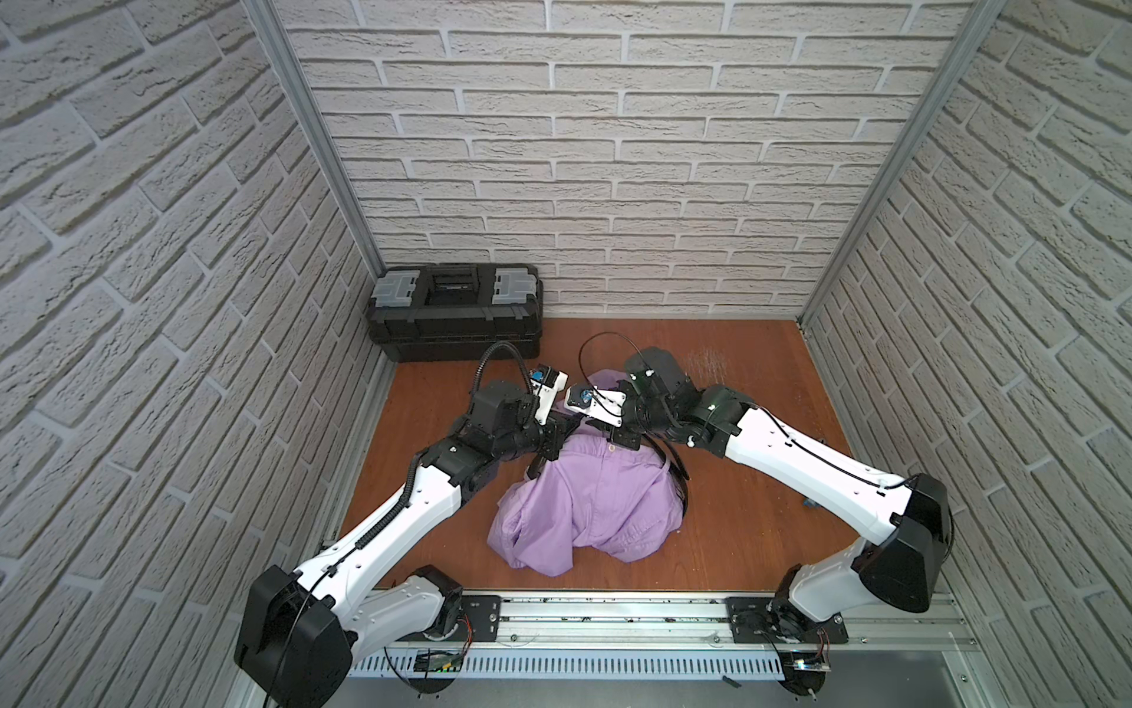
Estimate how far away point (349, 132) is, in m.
0.88
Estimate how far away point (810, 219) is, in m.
1.03
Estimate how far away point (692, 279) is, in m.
1.18
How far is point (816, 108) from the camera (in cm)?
84.3
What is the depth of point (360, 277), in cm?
106.8
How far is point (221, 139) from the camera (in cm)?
64.4
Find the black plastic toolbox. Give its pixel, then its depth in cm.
(417, 312), 99.5 cm
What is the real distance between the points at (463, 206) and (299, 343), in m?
0.46
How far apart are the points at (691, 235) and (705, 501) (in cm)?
63.4
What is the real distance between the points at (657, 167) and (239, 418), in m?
0.92
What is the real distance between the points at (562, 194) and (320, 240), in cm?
53.0
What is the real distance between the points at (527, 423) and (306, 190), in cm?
67.6
